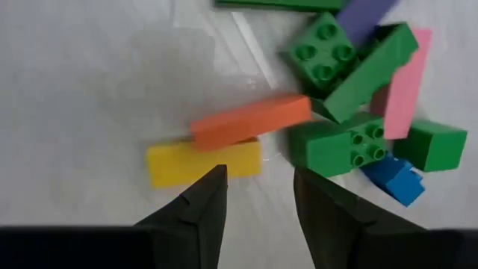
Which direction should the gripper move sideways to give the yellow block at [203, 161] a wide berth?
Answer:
right
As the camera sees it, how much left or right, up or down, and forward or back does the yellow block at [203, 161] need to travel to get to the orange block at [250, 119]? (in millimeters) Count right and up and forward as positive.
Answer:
(29, 26, -12)
